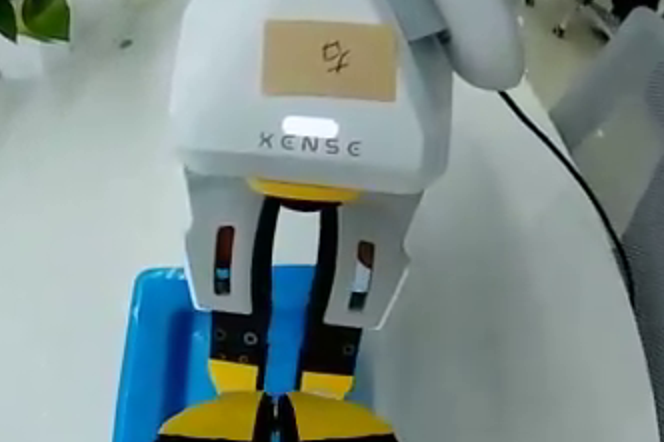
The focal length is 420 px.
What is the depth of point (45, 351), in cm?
27.6
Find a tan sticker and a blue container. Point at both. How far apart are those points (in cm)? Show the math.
Tan sticker: pixel (315, 59), depth ≈ 8.0 cm
Blue container: pixel (169, 331), depth ≈ 26.9 cm
Offset in the image plane ≈ 13.9 cm
Depth offset = 26.9 - 8.0 = 18.9 cm
Straight-line distance = √(offset in the image plane² + depth offset²) = √(13.9² + 18.9²) = 23.5 cm
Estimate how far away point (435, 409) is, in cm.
23.0
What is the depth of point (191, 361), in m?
0.264
